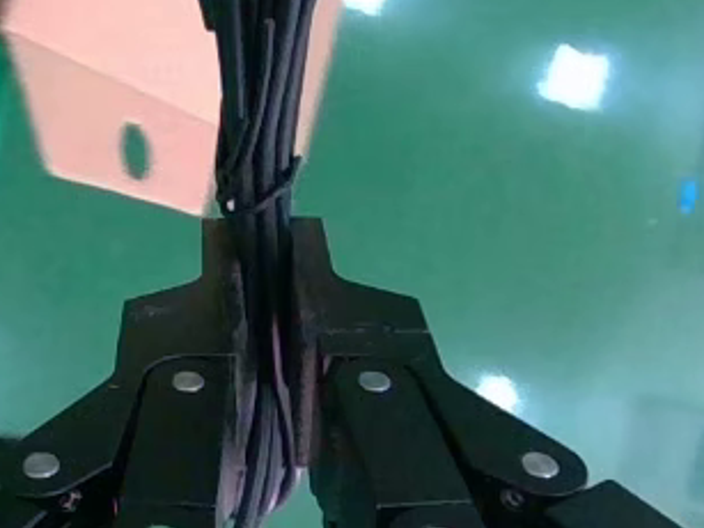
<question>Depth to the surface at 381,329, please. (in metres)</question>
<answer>The surface at 381,329 sits about 0.127 metres away.</answer>
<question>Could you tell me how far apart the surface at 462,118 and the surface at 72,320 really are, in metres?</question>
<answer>0.319 metres or so.</answer>
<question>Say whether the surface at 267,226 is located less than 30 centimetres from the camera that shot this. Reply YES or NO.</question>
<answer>YES</answer>
